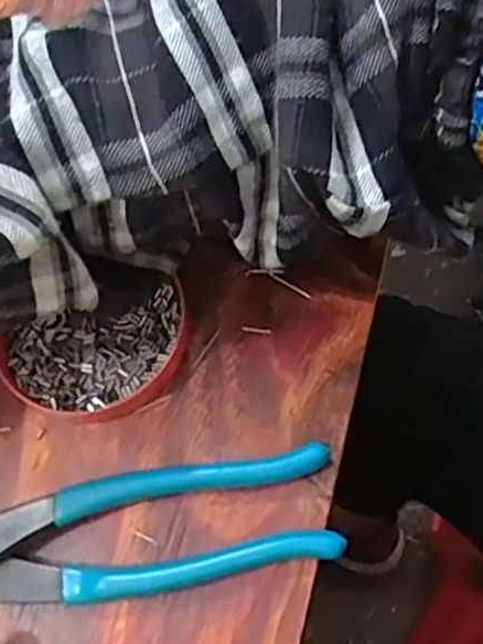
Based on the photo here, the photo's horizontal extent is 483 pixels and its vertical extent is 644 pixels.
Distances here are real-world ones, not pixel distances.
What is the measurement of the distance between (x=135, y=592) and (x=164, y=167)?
0.16 meters

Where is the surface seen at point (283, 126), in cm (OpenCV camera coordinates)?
(1.2, -5.6, 20.8)

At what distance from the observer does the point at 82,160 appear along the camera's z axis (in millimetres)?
224

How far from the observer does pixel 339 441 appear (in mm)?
302

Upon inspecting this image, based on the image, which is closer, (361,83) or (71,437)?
(361,83)

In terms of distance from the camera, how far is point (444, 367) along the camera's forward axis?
1.635ft

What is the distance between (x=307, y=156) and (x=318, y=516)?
0.15 meters

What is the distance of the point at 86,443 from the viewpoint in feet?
1.02

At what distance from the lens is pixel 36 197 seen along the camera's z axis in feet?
0.69

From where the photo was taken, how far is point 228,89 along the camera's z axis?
21.5 centimetres

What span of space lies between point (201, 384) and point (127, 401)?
0.03 m

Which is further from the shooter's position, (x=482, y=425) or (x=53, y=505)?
(x=482, y=425)

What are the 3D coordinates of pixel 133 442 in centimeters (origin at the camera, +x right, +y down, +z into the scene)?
(-4.3, 4.7, 30.8)

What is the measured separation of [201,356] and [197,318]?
0.02 metres

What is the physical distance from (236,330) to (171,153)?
0.12 metres

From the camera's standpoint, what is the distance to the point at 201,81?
212mm

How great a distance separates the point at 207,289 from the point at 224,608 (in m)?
0.12

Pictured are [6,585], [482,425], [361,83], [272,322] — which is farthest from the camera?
[482,425]

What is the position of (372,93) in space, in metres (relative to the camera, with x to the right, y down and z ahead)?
(0.037, -0.064, 0.201)

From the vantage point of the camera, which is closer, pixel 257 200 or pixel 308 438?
pixel 257 200

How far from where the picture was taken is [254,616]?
11.13 inches

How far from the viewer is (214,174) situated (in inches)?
8.84

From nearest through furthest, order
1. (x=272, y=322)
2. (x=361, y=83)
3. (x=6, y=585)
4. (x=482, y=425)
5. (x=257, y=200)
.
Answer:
1. (x=361, y=83)
2. (x=257, y=200)
3. (x=6, y=585)
4. (x=272, y=322)
5. (x=482, y=425)
